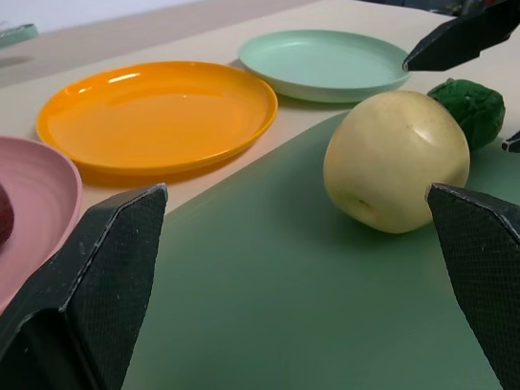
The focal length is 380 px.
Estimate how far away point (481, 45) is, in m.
0.214
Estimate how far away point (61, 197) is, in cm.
22.4
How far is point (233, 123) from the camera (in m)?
0.321
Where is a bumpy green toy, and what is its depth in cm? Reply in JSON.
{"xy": [469, 109], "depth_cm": 25.0}
